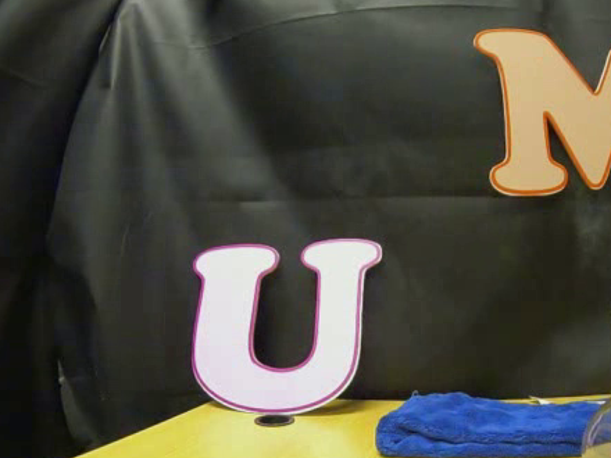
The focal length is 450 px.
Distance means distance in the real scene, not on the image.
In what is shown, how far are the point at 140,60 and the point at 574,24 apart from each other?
0.744 metres

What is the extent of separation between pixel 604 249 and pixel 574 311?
11.3cm

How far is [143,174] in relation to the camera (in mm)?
686

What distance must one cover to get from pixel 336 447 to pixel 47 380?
0.531 meters

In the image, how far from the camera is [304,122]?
26.01 inches

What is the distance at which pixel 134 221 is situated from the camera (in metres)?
0.671

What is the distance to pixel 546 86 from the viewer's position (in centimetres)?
56.4

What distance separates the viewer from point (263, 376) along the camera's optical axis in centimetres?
55.8

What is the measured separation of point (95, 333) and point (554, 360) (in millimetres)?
705

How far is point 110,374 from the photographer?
0.627 m

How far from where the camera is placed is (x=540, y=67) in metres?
0.570

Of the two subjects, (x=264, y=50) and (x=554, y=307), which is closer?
(x=554, y=307)

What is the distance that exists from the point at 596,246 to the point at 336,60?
0.504 meters

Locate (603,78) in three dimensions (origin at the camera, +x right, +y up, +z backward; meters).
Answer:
(0.438, 0.291, -0.544)

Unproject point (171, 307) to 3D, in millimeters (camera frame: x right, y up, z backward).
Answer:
(-203, -125, -634)

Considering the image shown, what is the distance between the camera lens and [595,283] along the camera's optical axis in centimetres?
52.6

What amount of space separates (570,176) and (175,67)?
0.669 meters

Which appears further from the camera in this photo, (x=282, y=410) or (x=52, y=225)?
(x=52, y=225)

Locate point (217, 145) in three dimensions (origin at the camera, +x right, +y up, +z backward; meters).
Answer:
(-0.140, 0.151, -0.680)

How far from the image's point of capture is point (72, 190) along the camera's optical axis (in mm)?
700
